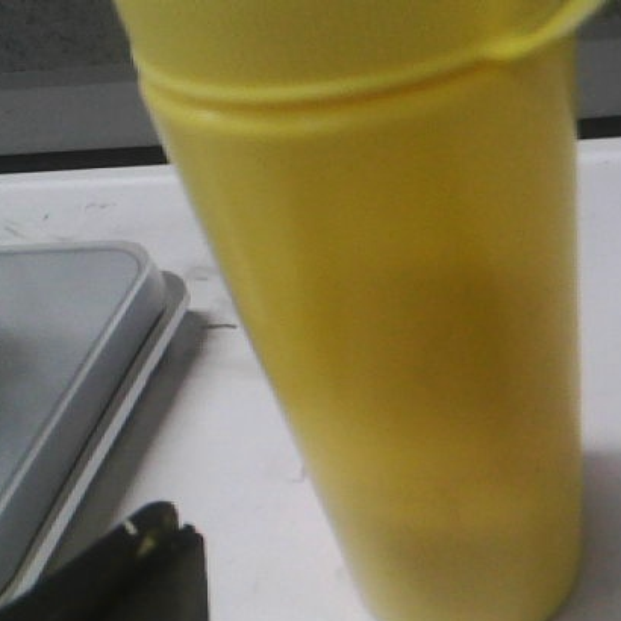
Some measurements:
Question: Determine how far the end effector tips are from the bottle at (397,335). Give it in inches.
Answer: ~1.4 inches

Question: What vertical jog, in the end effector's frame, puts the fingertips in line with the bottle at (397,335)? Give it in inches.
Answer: up by 1.3 inches

